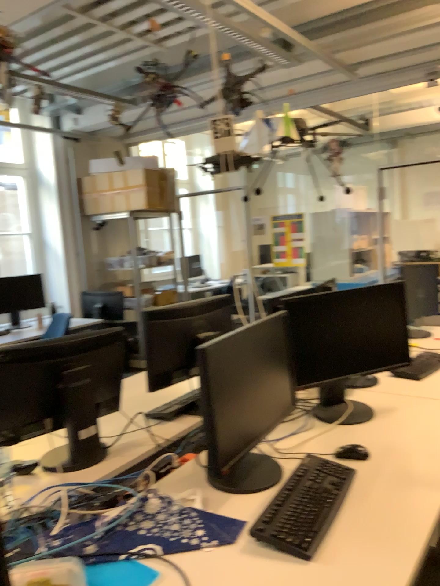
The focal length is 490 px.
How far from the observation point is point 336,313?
1958mm

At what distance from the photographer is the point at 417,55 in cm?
383

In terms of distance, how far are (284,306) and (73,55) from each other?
3.43 metres

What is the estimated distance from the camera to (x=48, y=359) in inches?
68.9

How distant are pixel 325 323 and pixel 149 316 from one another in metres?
0.72

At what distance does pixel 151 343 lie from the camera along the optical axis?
2.08 m

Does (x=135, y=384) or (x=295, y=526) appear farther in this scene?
(x=135, y=384)

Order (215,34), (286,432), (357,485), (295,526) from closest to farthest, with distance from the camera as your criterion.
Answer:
(295,526) < (357,485) < (286,432) < (215,34)

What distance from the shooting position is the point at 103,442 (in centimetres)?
192

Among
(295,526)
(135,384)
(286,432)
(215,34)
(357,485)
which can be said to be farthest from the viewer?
(215,34)

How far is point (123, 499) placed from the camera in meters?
1.43

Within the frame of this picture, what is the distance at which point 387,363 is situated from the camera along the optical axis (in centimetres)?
207

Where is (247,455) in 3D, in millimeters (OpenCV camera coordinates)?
(90, 553, 1661)

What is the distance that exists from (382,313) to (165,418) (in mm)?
1018

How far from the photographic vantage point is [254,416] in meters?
1.54

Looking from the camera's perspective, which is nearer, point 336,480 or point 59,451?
point 336,480

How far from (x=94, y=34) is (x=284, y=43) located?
1465 millimetres

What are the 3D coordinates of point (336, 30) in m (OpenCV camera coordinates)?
(0.88, -1.98, 3.74)

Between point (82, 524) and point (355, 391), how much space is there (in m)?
1.45

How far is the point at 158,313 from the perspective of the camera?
209cm

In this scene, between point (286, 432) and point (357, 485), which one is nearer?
point (357, 485)

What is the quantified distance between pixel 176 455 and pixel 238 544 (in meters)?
0.59

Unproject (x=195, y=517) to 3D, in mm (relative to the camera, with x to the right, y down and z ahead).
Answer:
(-70, 610, 1330)
